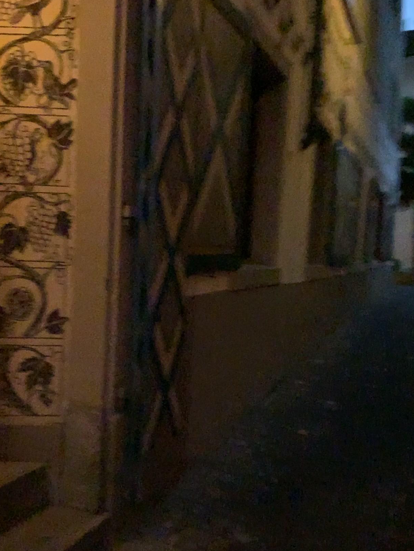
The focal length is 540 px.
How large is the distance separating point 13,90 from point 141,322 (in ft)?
3.53

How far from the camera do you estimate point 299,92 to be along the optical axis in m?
4.50

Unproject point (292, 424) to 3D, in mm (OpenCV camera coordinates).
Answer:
(589, 1030, 3731)

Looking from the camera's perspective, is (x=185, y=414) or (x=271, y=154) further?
(x=271, y=154)

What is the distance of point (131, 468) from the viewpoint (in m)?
2.29

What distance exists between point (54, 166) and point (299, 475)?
208 centimetres

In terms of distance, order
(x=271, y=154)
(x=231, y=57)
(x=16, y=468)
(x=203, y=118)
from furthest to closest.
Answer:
(x=271, y=154) > (x=231, y=57) > (x=203, y=118) > (x=16, y=468)

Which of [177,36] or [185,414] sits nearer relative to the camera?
[177,36]

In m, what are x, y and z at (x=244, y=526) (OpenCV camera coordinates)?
(0.17, 1.14, 2.46)

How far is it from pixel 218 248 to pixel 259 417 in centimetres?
138

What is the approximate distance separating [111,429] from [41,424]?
0.29 metres

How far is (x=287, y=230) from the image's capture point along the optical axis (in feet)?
15.2

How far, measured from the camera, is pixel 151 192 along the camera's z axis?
223 cm

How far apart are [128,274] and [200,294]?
767 millimetres

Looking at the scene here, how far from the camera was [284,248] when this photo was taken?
4.63m

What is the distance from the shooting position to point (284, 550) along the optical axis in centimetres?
231

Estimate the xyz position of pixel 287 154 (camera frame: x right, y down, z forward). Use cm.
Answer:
(66, -100, 445)

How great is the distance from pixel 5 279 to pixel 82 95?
2.66 ft

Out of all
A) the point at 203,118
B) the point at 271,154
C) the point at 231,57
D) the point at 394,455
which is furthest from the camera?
the point at 271,154

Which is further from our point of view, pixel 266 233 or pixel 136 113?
pixel 266 233

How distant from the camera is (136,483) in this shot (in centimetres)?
231

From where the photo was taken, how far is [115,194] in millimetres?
2177

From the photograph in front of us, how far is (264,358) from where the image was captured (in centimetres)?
424
